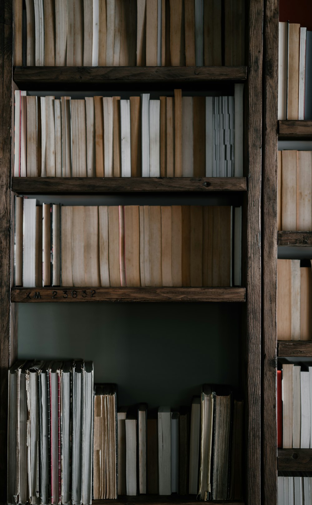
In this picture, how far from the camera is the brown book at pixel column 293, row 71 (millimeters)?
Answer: roughly 1208 mm
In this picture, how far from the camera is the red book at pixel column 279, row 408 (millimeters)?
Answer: roughly 1209 mm
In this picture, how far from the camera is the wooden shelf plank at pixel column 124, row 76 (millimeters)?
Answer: roughly 1190 mm
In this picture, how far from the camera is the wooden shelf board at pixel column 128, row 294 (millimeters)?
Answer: roughly 1175 mm
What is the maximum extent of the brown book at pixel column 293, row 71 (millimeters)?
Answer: roughly 224 mm
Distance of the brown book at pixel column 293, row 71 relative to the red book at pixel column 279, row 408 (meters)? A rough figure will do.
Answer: roughly 0.79 m
